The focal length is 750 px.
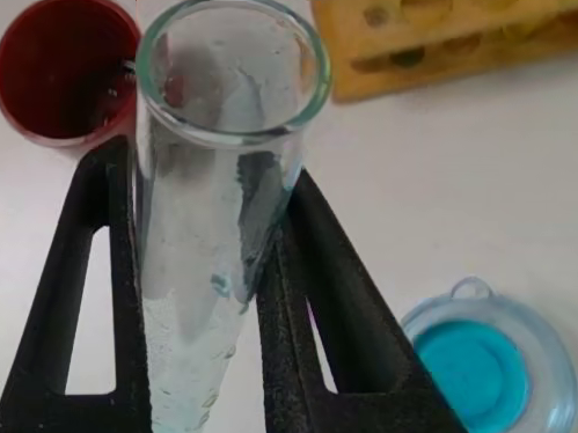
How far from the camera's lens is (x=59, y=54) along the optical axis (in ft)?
1.350

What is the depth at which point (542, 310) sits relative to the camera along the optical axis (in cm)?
43.2

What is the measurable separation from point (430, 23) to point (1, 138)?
26.7 cm

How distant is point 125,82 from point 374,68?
0.483ft

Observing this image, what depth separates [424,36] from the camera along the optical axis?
364 millimetres

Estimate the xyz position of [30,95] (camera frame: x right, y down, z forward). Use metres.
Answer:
(-0.144, -0.068, 0.398)

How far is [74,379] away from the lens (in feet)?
1.428

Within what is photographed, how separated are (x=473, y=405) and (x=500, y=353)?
0.031 meters

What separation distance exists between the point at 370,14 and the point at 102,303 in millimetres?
223

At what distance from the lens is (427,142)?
44.7cm

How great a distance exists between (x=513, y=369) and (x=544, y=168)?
11.0 centimetres

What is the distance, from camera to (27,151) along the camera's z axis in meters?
0.455

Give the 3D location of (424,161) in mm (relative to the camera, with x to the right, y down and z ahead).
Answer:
(73, -31, 445)

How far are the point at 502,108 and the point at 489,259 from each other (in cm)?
8.5

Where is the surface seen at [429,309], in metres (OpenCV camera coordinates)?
(0.071, 0.049, 0.423)

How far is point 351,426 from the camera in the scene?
3.18 inches

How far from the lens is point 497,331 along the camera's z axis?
426 mm

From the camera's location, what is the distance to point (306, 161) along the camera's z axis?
1.468 feet
